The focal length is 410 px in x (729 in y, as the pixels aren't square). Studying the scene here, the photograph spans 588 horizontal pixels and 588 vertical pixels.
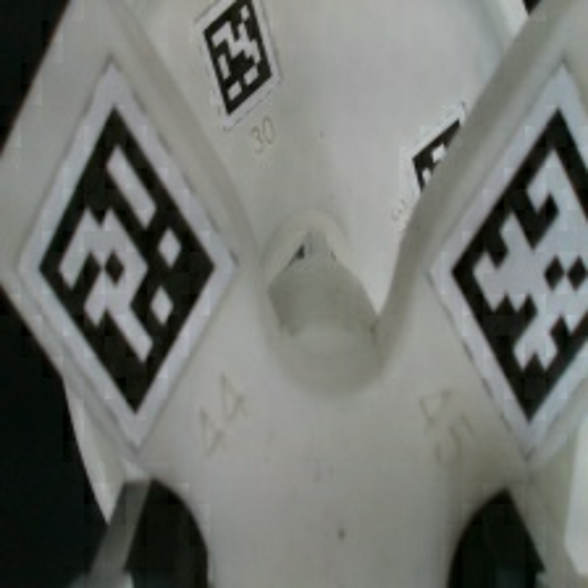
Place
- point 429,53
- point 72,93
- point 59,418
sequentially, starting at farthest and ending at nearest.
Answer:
point 59,418 > point 429,53 > point 72,93

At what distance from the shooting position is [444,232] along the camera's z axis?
5.5 cm

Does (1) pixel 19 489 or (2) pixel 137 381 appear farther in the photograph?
(1) pixel 19 489

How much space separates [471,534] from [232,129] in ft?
0.43

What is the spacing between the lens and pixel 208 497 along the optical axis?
0.06 metres

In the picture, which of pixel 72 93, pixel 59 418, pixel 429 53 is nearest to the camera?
pixel 72 93

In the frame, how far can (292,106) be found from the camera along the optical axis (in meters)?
0.17

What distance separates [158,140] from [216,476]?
2.8cm

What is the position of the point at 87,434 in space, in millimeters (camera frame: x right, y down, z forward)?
(-88, 34, 173)

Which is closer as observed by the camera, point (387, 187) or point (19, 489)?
point (387, 187)

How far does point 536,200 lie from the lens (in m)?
0.05

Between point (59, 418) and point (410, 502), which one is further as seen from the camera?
point (59, 418)

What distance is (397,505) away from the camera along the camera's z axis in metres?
0.06

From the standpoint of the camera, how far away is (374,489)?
61mm

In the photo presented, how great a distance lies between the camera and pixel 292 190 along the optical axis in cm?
17.3

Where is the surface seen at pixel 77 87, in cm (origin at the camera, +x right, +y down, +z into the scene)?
(-2.7, -1.4, 5.1)

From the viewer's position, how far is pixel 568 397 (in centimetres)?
5.9

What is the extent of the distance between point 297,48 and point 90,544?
0.16 meters

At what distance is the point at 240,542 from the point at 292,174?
0.392 feet

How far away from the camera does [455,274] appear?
56 mm

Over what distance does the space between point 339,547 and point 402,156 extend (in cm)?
12.6

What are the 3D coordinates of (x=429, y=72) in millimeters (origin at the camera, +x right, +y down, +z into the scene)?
(52, -49, 166)

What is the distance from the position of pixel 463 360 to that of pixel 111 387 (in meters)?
0.05
